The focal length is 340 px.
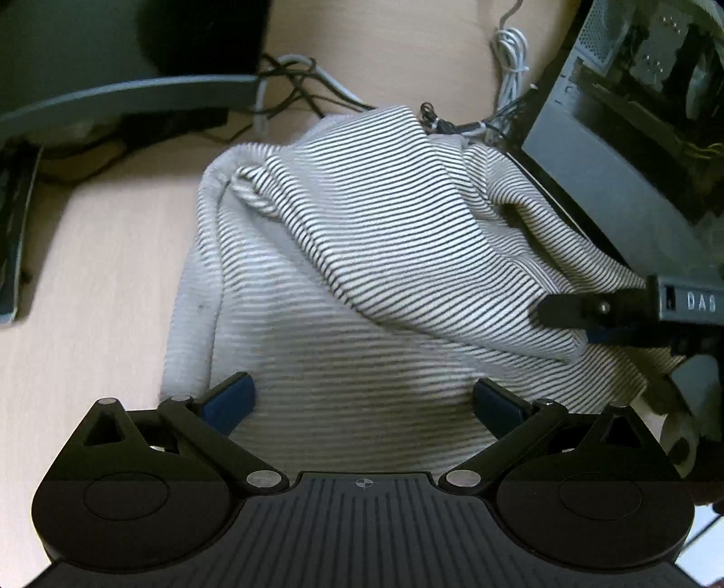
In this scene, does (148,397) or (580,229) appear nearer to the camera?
(148,397)

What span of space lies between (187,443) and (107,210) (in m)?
0.231

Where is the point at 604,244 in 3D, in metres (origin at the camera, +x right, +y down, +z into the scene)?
(0.256, -0.061, 0.287)

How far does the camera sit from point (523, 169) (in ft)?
1.227

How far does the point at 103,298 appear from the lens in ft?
0.539

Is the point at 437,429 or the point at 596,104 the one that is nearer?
the point at 437,429

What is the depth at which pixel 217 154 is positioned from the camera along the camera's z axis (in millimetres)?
277

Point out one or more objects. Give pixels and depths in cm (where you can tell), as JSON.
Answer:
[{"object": "monitor stand", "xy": [121, 94], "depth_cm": 13.1}, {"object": "computer case", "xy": [634, 135]}, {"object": "light wooden desk", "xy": [104, 271], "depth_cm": 17.5}]

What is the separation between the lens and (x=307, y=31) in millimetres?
260

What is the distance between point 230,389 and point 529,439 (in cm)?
9.8

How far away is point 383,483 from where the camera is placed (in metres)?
0.062

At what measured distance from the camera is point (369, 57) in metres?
0.309

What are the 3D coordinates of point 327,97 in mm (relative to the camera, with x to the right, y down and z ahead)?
(-36, -228, 327)

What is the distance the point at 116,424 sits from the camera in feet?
0.238

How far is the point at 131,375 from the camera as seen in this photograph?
145 mm

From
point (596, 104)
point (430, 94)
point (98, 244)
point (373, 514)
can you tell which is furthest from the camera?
point (430, 94)

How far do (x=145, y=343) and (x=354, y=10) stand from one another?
357 millimetres

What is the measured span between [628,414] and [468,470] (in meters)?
0.056
